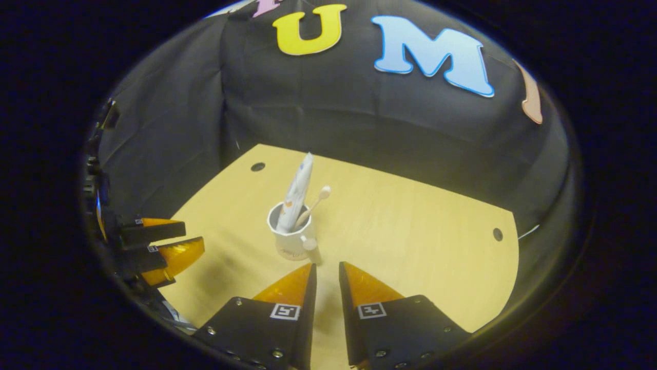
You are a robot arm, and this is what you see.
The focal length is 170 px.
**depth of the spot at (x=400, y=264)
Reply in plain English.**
It's 11.3 inches away.

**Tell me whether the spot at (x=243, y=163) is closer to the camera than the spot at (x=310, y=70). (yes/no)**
no

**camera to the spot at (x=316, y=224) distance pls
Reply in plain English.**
It's roughly 14.6 inches from the lens.

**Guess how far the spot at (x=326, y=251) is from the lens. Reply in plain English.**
Its depth is about 12.6 inches.

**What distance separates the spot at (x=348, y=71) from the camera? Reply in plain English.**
The spot at (x=348, y=71) sits about 15.1 inches away.

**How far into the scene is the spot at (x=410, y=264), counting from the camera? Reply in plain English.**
Estimated at 11.2 inches.

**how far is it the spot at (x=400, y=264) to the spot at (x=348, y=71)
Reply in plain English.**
That's roughly 23.9 inches.

